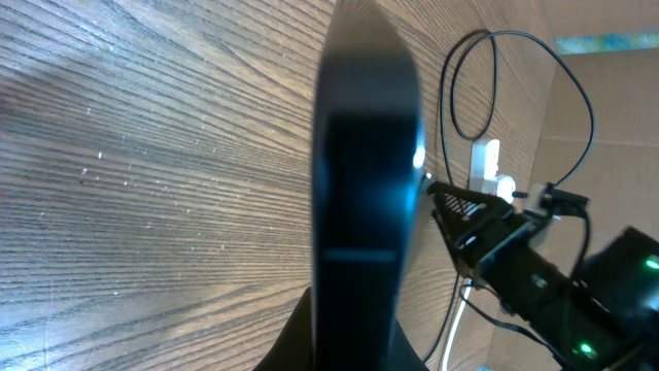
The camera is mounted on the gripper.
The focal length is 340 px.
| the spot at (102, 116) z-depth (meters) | 0.173 |
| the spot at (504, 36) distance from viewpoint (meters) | 0.552 |
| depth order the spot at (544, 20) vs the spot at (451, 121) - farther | spot at (544, 20) |
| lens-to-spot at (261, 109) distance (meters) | 0.241 |
